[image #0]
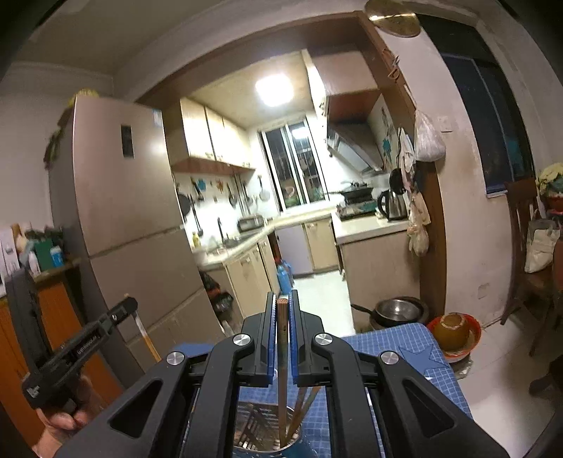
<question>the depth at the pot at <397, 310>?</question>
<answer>About 46.5 inches</answer>
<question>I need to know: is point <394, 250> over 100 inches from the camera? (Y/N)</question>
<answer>N</answer>
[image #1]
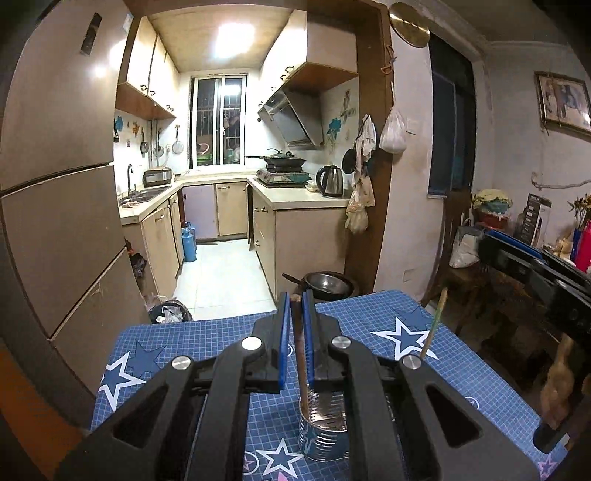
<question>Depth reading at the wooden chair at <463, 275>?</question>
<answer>About 51.0 inches</answer>
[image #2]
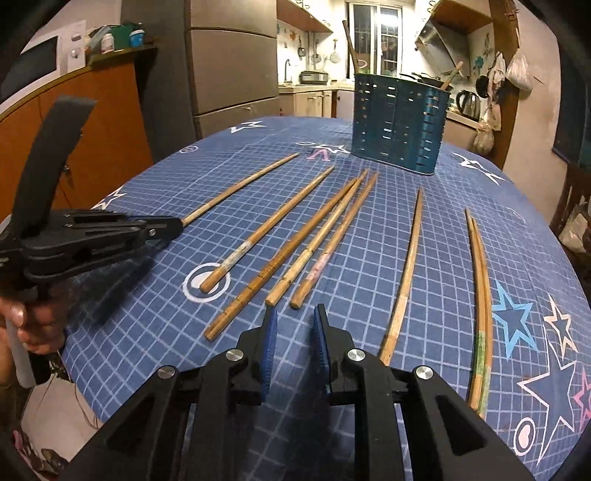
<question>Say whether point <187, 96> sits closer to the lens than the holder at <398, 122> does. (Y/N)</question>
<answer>N</answer>
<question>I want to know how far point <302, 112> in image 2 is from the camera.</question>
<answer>About 59.3 inches</answer>
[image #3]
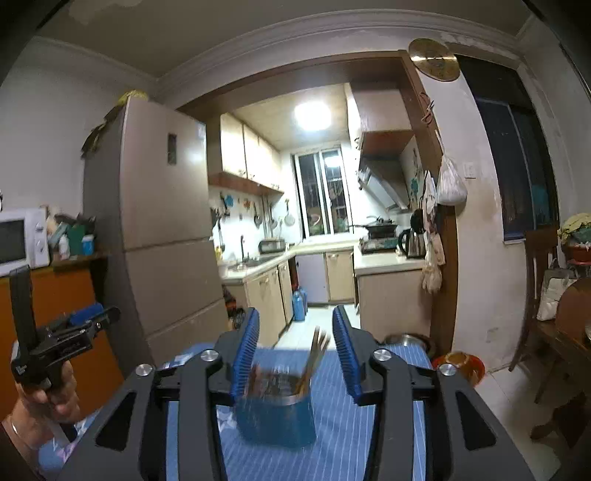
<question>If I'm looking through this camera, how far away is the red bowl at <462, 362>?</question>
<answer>About 32.7 inches</answer>
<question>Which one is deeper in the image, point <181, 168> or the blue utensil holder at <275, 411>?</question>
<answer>Point <181, 168></answer>
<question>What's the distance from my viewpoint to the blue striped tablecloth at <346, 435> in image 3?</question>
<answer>About 11.9 inches</answer>
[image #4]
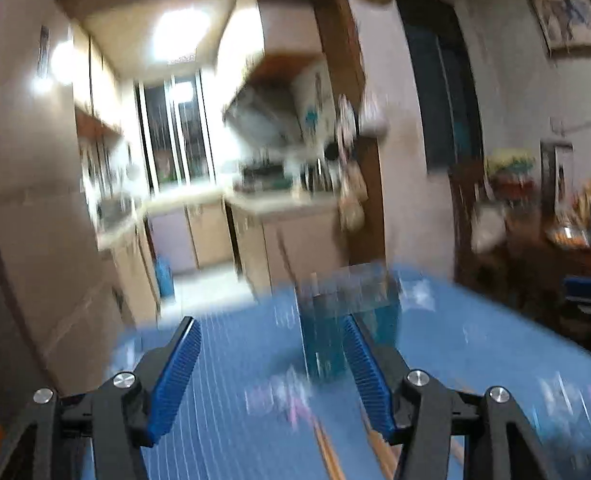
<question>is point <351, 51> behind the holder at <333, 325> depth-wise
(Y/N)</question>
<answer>Y</answer>
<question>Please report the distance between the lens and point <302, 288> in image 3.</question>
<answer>About 119.9 inches</answer>
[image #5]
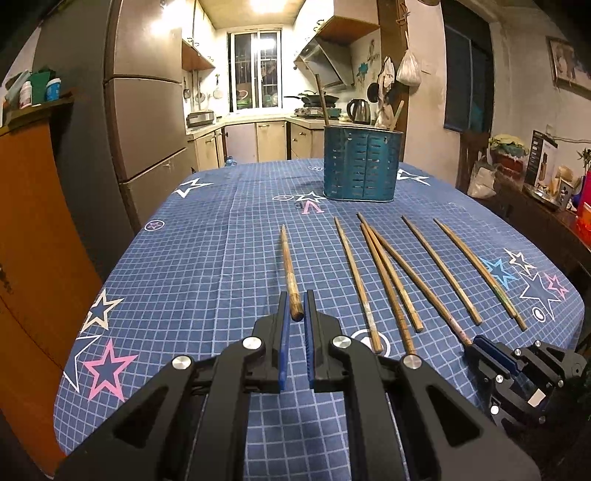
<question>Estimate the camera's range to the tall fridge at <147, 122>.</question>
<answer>About 23.3 inches</answer>
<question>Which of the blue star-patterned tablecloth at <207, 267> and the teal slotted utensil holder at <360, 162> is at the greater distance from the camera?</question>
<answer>The teal slotted utensil holder</answer>
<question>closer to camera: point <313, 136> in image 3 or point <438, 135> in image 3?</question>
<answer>Point <438, 135> in image 3</answer>
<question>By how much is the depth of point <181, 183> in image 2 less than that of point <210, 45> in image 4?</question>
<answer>82.1 inches</answer>
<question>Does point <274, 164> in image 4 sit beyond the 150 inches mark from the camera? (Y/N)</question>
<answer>N</answer>
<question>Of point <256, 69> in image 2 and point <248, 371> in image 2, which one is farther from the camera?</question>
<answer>Point <256, 69> in image 2</answer>
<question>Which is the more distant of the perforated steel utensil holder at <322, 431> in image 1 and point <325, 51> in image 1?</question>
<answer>Point <325, 51> in image 1</answer>
